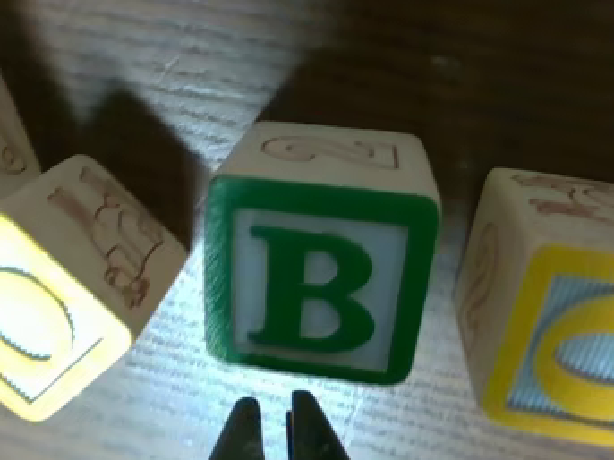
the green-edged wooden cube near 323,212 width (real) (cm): 2.9
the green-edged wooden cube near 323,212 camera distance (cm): 7.3
